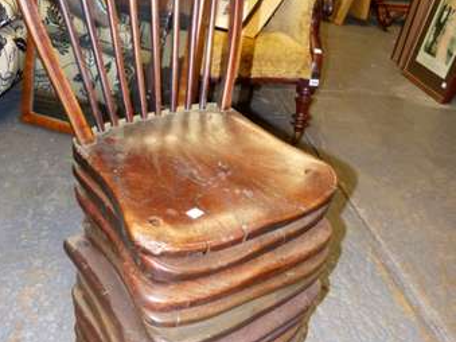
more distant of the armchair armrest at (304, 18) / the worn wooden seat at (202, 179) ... The armchair armrest
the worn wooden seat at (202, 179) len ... 0.4 m
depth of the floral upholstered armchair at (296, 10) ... 2.1 m
